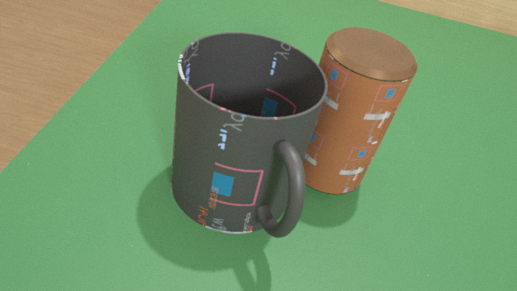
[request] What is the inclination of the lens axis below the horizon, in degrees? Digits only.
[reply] 42
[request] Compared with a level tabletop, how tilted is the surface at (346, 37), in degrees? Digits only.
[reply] 0
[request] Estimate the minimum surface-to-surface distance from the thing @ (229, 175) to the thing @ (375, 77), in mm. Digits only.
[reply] 6
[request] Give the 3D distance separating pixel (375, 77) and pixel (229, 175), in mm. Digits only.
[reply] 113
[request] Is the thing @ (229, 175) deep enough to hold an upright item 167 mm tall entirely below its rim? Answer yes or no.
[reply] no
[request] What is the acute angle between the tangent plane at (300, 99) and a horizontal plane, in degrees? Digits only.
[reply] 90
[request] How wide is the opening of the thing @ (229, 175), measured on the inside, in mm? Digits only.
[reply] 93
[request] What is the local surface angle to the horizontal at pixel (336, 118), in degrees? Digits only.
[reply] 90
